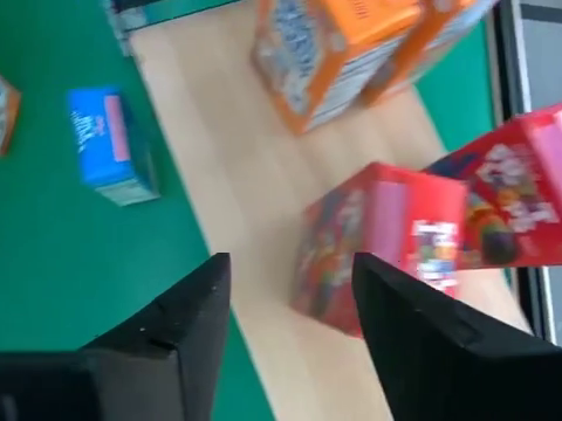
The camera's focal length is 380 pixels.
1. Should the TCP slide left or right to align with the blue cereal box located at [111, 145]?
Left
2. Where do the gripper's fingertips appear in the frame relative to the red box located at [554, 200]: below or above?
Below
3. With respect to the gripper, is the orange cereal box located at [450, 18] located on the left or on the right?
Right
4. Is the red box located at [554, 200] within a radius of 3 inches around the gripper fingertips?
No
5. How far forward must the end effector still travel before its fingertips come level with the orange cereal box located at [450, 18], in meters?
Approximately 0.119 meters
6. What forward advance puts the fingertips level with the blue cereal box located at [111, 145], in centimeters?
Approximately 19.3 centimeters
